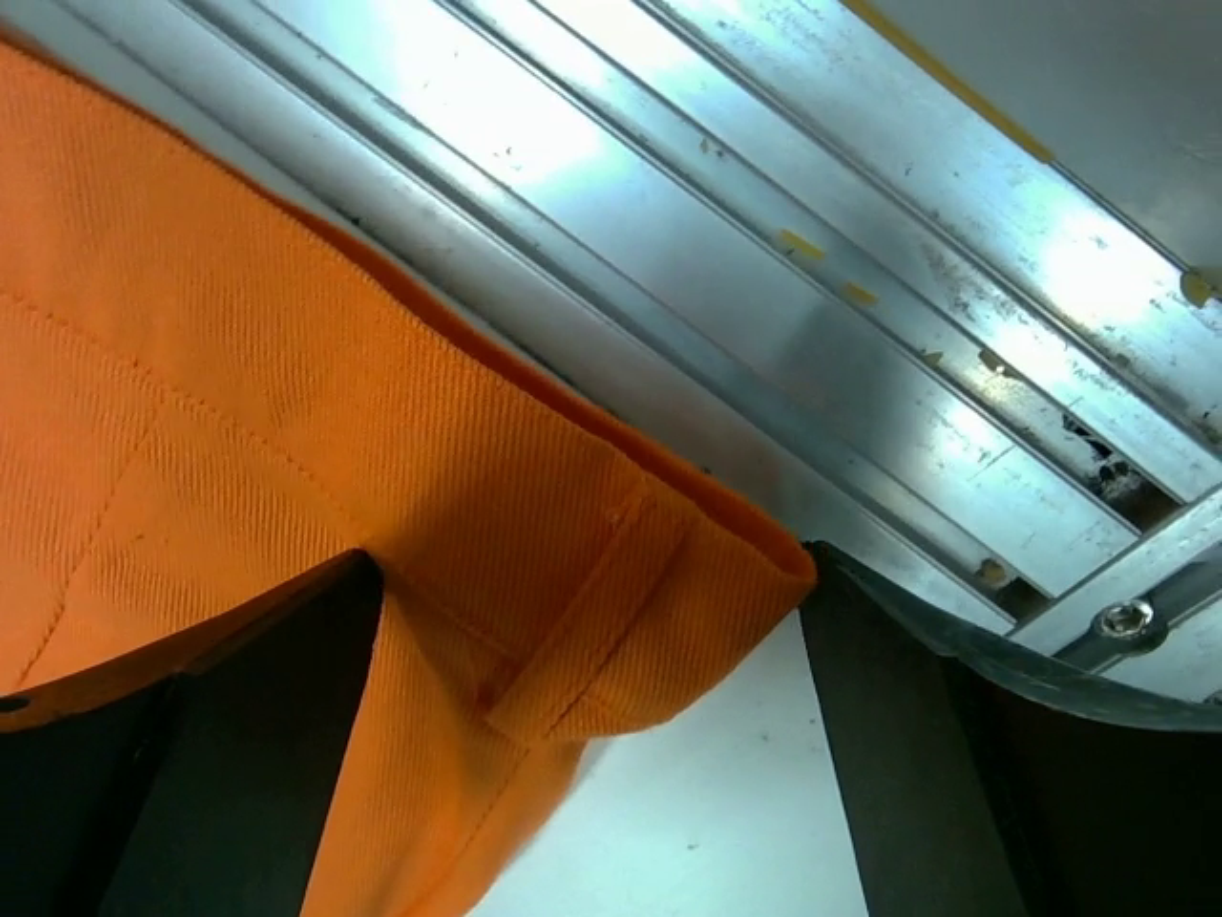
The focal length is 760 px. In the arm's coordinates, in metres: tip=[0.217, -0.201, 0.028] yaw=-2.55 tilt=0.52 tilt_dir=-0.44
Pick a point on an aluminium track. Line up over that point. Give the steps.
Aluminium track: pixel (821, 249)
Going straight down, the gripper lands at: (588, 561)
Gap right in the image: about 0.038 m
Gap up in the image: about 0.059 m
Image right, in the arm's axes = (cos(yaw), sin(yaw)) = (cos(-2.55), sin(-2.55)) = (-0.830, -0.558)
Image up, in the arm's axes = (-sin(yaw), cos(yaw)) = (0.558, -0.830)
Move = gap right * image right + gap up * image up = 0.038 * (-0.830, -0.558) + 0.059 * (0.558, -0.830) = (0.001, -0.070) m
New position = tip + move = (0.217, -0.201) + (0.001, -0.070) = (0.218, -0.271) m
Distance to move = sqrt(0.001^2 + (-0.070)^2) = 0.070 m
Already lined up (within 0.02 m)? 0.070 >= 0.02, so no
